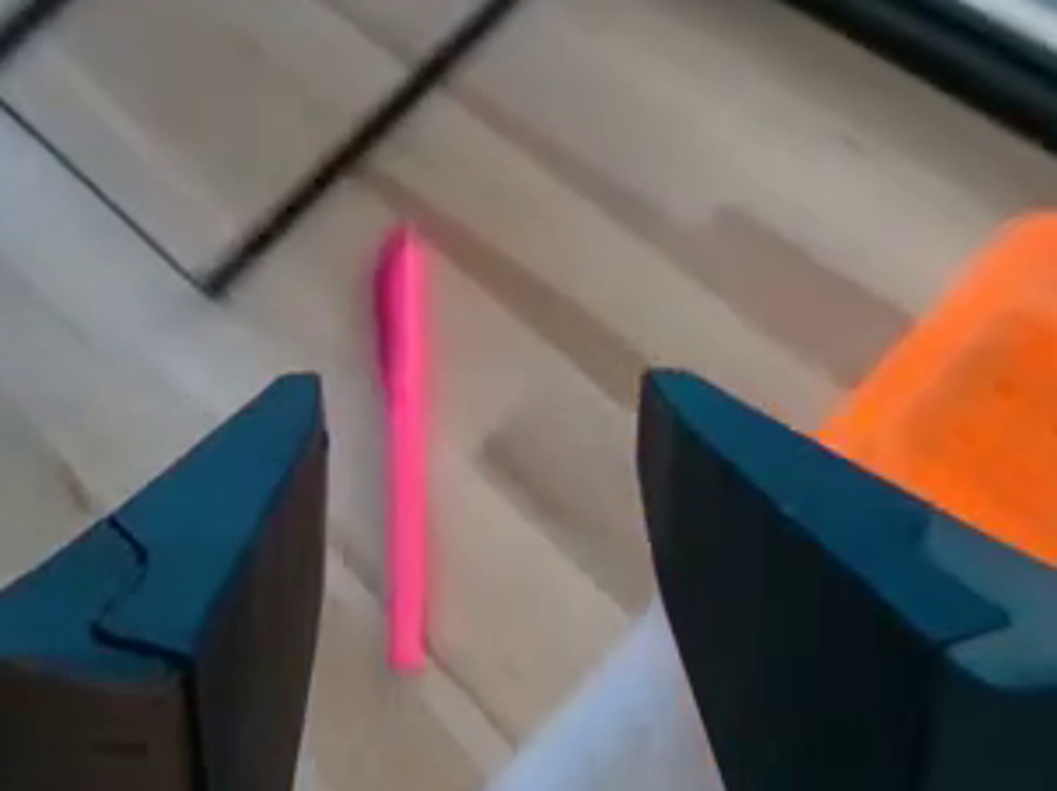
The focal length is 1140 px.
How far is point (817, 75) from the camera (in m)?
0.37
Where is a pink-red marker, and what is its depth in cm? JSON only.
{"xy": [397, 257], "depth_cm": 37.1}
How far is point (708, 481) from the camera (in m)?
0.09
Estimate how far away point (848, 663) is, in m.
0.07
